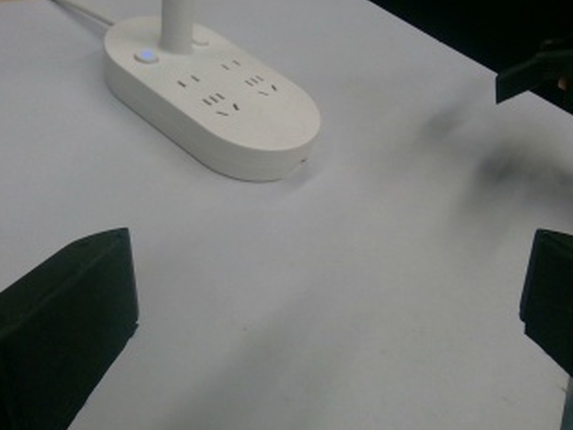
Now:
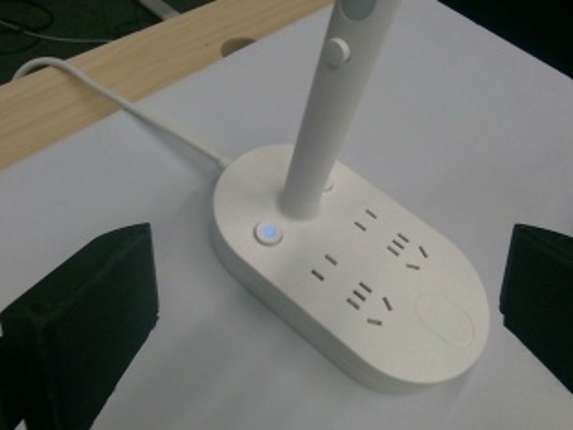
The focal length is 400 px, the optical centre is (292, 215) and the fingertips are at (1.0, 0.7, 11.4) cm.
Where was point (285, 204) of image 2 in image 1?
[162, 44]
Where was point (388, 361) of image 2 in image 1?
[229, 133]
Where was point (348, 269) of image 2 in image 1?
[208, 85]
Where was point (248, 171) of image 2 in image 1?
[138, 26]
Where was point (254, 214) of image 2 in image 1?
[137, 47]
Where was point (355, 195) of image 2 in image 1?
[225, 51]
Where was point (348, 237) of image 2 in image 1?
[212, 70]
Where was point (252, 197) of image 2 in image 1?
[137, 39]
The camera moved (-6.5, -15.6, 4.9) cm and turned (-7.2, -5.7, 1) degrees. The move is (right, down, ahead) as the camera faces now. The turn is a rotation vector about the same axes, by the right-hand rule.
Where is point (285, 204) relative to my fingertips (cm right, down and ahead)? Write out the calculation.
In image 1: (162, 44)
Lens distortion: small
Without the rotation = (162, 44) rotated by (7.2, 5.7, -1) degrees = (195, -11)
Disparity in y = -11 - 204 = -215 px
Pixels from centre = -11 - 215 = -226 px
Depth = (focal length × move down - pixels from centre × move ahead) / disparity = (400 × (-15.6) - (-226) × 4.9) / (-215) = (-6240 - (-1107.4)) / (-215) = -5132.6 / (-215) = 23.9 cm
Right of the camera = (x - centre x) × depth / focal length = (285 - 292) × 23.9 / 400 = -0.4 cm
Down from the camera = (y - centre y) × depth / focal length = (204 - 215) × 23.9 / 400 = -0.7 cm
From the fingertips = (right, down, depth) - fingertips = (-0.4, -0.7, 23.9) - (1.0, 0.7, 11.4) = (-1.4, -1.4, 12.5) cm
If I closed now, would that point be between the fingertips? no
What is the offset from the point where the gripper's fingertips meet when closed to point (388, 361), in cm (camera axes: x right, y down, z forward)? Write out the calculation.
In image 1: (229, 133)
Lens distortion: small
Without the rotation = (229, 133) rotated by (7.2, 5.7, -1) degrees = (266, 81)
Disparity in y = 81 - 361 = -280 px
Pixels from centre = 81 - 215 = -134 px
Depth = (focal length × move down - pixels from centre × move ahead) / disparity = (400 × (-15.6) - (-134) × 4.9) / (-280) = (-6240 - (-656.6)) / (-280) = -5583.4 / (-280) = 19.9 cm
Right of the camera = (x - centre x) × depth / focal length = (388 - 292) × 19.9 / 400 = 4.8 cm
Down from the camera = (y - centre y) × depth / focal length = (361 - 215) × 19.9 / 400 = 7.3 cm
From the fingertips = (right, down, depth) - fingertips = (4.8, 7.3, 19.9) - (1.0, 0.7, 11.4) = (3.8, 6.6, 8.5) cm
If I closed now, would that point be between the fingertips? no
